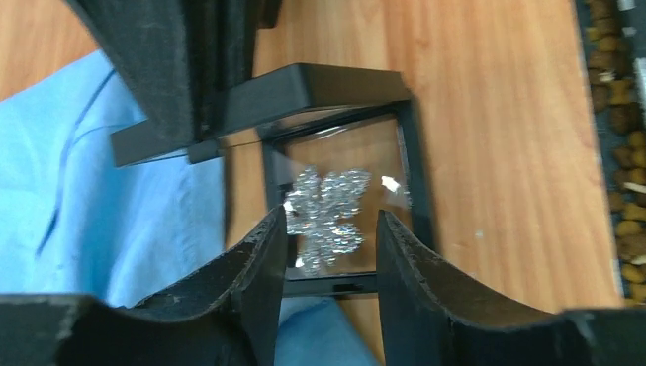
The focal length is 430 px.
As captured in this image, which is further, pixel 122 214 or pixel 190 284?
pixel 122 214

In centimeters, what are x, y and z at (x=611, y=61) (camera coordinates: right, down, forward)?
(10.5, -4.4, 14.9)

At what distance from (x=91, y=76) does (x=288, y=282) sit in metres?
0.150

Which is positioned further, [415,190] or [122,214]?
[122,214]

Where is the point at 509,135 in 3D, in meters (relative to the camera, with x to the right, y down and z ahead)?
(0.066, -0.017, 0.147)

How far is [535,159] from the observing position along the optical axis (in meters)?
0.142

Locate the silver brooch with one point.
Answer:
(328,210)

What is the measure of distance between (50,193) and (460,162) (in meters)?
0.199

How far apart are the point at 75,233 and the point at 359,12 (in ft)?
0.514

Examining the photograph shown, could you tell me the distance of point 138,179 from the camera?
21.3cm

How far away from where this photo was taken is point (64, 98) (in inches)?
9.30

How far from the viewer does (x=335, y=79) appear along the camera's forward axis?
103 mm

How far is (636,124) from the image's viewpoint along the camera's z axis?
0.142m

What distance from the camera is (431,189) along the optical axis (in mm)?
158

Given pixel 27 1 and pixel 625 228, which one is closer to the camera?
pixel 625 228

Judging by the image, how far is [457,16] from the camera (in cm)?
16.3

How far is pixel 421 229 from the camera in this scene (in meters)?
0.156

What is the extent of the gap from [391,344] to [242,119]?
0.221ft
